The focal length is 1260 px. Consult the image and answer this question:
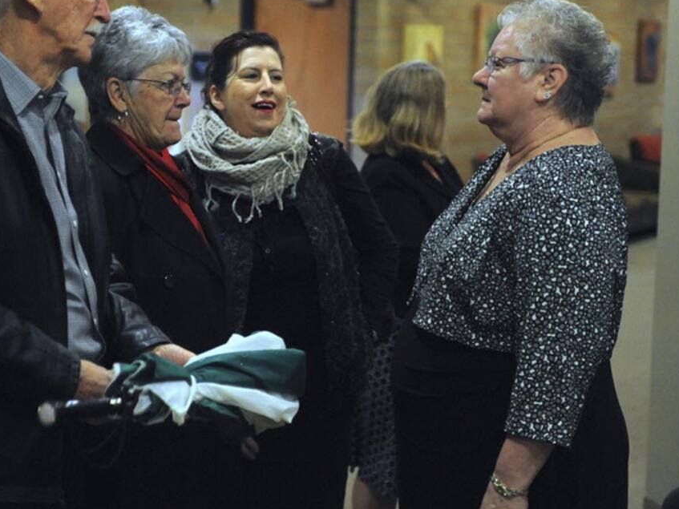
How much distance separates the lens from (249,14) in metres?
10.1

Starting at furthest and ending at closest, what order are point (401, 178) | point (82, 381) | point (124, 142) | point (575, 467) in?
point (401, 178) → point (124, 142) → point (575, 467) → point (82, 381)

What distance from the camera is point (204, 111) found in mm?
2984

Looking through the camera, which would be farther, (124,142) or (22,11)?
(124,142)

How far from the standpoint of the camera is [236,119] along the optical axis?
2.95m

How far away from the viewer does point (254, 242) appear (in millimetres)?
2851

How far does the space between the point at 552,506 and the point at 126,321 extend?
80 centimetres

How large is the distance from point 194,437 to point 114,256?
1.28 feet

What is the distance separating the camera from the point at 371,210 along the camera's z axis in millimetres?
3125

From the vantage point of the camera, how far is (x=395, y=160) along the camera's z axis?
12.4ft

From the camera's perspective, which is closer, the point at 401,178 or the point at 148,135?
the point at 148,135

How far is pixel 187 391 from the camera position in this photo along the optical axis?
5.98 ft

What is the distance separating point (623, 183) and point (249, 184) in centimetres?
1051

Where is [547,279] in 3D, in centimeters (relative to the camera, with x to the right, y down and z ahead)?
(34, 4, 206)

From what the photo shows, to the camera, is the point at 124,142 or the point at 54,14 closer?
the point at 54,14

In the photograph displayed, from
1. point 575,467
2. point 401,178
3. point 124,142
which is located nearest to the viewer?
point 575,467

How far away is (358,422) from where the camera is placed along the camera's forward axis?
3.46 metres

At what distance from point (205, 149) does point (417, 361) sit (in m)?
0.90

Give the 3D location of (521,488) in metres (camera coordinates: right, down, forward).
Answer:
(0.30, 0.39, 2.11)

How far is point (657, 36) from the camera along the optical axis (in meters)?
14.3

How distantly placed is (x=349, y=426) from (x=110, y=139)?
0.92 meters

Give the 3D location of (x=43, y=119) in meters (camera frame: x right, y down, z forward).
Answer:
(-0.46, -0.21, 1.93)

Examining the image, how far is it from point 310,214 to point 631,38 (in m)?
11.6
